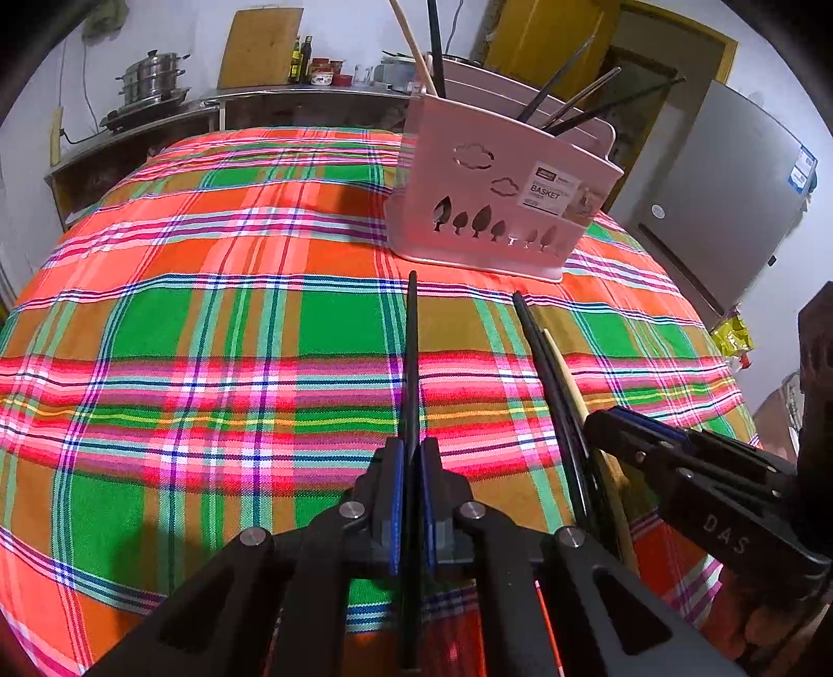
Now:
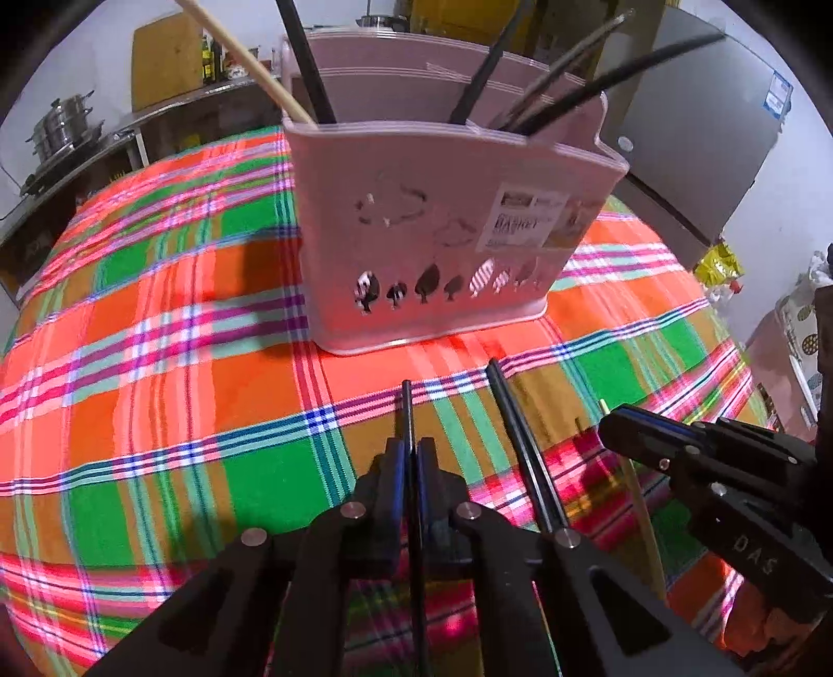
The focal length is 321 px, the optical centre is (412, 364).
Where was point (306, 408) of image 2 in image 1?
[380, 277]
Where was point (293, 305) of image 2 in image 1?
[377, 228]
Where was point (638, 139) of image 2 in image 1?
[669, 208]
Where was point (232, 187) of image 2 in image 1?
[333, 153]
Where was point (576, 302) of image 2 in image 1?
[585, 283]
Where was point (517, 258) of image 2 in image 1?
[544, 220]
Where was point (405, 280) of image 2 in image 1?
[468, 212]
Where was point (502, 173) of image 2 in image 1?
[538, 153]
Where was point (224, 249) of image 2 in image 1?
[327, 184]
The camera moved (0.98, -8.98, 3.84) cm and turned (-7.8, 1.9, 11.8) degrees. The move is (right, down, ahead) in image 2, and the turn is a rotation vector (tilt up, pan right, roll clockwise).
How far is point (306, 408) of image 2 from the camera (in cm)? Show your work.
Match in image 1: (380, 277)
Lens distortion: small
Corrected for the turn = (380, 277) rotated by (7.8, -1.9, -11.8) degrees = (345, 238)
Disparity in y = 238 - 408 = -170 px
Pixels from centre = 238 - 364 = -126 px
Depth = (focal length × move down - pixels from centre × move ahead) / disparity = (321 × (-8.98) - (-126) × 3.84) / (-170) = (-2882.58 - (-483.84)) / (-170) = -2398.74 / (-170) = 14.1 cm
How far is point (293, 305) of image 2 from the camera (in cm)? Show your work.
Match in image 1: (377, 228)
Lens distortion: too large to triangulate
Depth ≈ 16.6 cm
